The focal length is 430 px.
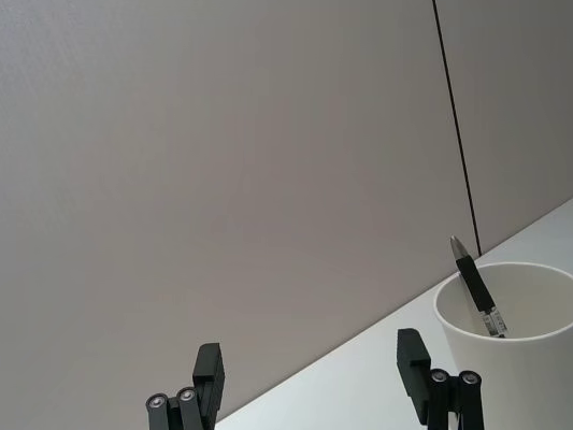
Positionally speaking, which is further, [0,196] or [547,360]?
[0,196]

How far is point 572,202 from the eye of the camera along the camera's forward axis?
0.603 m

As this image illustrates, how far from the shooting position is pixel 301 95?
1.303 ft

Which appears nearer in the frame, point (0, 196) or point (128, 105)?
point (0, 196)

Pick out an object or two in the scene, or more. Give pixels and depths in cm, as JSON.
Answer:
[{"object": "cup", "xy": [517, 372], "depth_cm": 23.9}]

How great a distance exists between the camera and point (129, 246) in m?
0.345

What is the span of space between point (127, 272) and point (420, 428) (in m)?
0.267

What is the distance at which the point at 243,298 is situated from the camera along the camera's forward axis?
39.9 centimetres

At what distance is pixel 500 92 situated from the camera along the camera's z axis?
520mm

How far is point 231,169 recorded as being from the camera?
376mm

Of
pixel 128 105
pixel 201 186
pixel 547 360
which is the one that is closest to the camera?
pixel 547 360

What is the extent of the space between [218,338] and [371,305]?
0.177 meters

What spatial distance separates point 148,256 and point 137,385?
0.112 metres

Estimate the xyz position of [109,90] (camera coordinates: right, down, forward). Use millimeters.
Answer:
(-135, -95, 322)

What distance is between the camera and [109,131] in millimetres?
326

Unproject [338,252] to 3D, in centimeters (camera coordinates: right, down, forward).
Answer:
(5.4, 3.9, 44.2)

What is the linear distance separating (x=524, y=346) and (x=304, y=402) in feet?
0.743

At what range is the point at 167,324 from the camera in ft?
1.209
